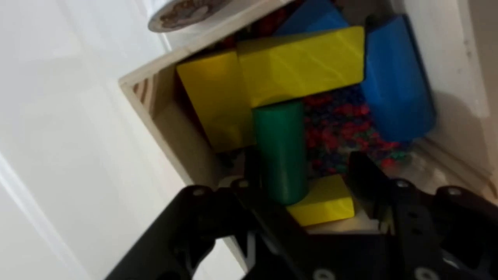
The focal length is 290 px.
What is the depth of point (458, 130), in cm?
14.3
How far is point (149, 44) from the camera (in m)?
0.169
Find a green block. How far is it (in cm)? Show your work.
Pixel: (281, 155)
Edges: (260, 156), (305, 151)
Size in pixels = √((305 − 260)² + (156 − 151)²) = 45 px
Physical size ≈ 2.6 cm
Depth = focal length × physical size / size in pixels = 290 × 2.6 / 45 = 16.8 cm
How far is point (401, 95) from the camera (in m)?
0.146
